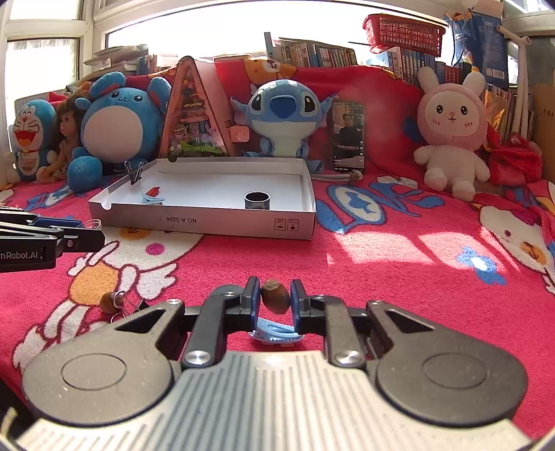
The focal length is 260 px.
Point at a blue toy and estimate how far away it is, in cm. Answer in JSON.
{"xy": [122, 126], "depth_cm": 44.3}
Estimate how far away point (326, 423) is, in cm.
3.6
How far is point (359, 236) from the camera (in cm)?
29.5
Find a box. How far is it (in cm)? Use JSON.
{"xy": [203, 191], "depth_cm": 40.5}
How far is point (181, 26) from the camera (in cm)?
66.5
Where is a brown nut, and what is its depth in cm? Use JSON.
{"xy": [276, 298], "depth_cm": 11.6}
